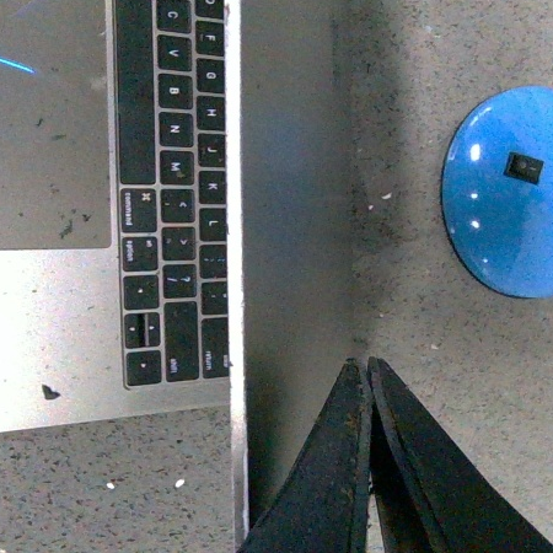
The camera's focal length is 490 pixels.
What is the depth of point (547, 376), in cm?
34.3
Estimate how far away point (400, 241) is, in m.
0.30
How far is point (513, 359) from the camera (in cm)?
33.2
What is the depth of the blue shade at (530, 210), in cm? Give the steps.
Physical span ≈ 13.8 cm
Edges: (530, 86), (530, 296)
Apparent span = 296 - 86 = 210 px
Distance = focal length × physical span / apparent span = 490 × 13.8 / 210 = 32.2 cm
